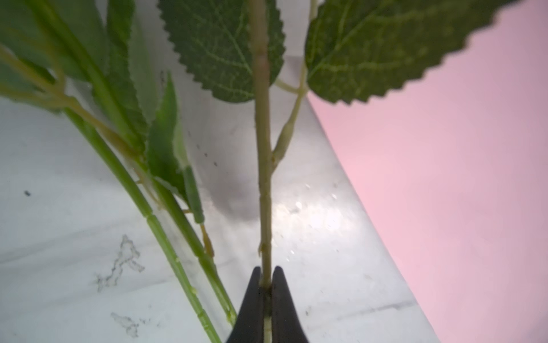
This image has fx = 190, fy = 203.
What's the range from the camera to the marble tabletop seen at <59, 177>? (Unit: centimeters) 8.9 cm
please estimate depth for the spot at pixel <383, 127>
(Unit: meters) 0.092 m
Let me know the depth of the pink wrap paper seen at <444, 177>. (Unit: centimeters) 10.7 cm
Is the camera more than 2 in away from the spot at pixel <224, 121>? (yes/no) yes
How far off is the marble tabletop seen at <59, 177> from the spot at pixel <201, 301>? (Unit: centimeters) 10.4 cm
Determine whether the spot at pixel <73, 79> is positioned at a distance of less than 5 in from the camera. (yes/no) yes
